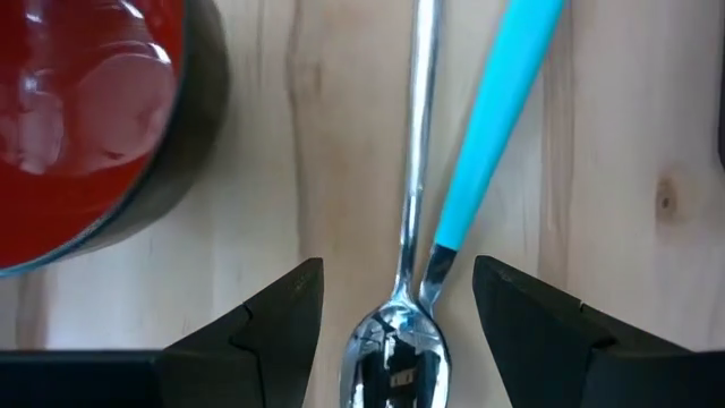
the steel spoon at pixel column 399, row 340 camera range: 13 centimetres
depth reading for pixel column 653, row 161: 14 centimetres
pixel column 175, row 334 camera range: 15 centimetres
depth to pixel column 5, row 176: 11 centimetres
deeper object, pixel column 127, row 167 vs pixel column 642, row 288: pixel column 642, row 288
